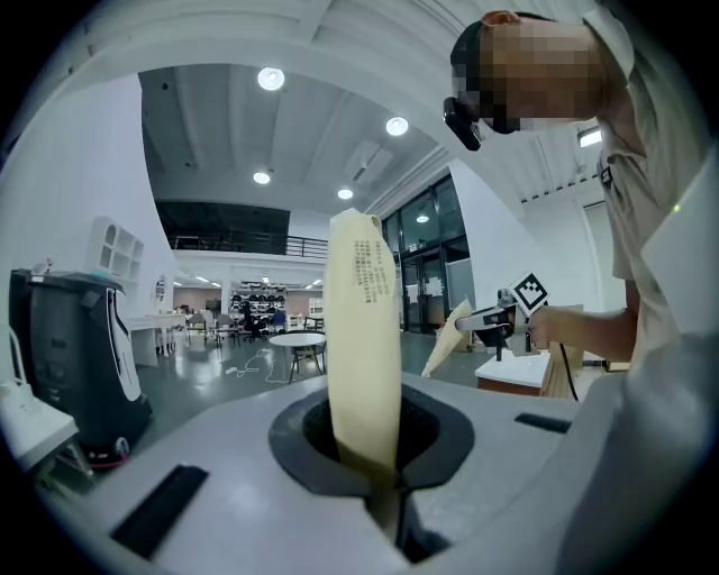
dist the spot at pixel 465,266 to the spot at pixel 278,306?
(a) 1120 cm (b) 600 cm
b
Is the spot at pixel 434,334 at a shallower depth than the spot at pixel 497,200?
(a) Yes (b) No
b
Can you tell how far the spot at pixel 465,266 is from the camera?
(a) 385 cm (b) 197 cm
a
